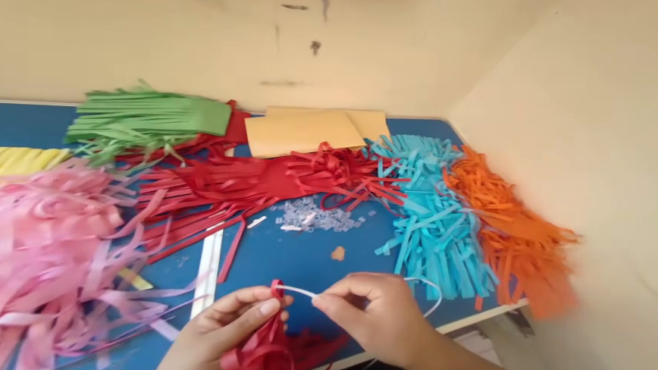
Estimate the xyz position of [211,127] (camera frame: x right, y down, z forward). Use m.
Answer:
(-0.224, -0.154, 0.501)

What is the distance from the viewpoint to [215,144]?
49.6cm

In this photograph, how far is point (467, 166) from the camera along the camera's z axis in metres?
0.526

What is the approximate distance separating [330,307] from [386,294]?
52 millimetres

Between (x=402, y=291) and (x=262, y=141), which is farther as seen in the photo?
(x=262, y=141)

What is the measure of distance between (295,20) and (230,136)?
30.9cm

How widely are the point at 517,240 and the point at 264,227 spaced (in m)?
0.460

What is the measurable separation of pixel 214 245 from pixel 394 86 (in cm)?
54.2

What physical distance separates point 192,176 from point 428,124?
23.94 inches

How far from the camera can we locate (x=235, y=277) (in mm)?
389

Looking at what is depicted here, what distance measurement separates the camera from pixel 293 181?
47.5 cm

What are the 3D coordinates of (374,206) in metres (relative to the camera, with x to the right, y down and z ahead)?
(0.089, 0.055, 0.469)

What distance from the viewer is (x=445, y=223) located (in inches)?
17.41

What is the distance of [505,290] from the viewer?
0.407 metres

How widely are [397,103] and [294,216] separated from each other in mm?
442

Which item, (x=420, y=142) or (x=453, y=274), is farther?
(x=420, y=142)

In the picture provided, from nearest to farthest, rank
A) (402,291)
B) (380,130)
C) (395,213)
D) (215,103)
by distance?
(402,291), (395,213), (215,103), (380,130)

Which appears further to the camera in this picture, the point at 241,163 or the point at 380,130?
the point at 380,130

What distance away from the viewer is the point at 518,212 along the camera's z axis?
453 millimetres

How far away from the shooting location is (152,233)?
409mm

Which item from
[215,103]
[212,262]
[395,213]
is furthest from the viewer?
[215,103]

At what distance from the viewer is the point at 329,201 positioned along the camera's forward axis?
46.5cm

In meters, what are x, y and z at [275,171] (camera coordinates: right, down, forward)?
(-0.096, -0.038, 0.478)
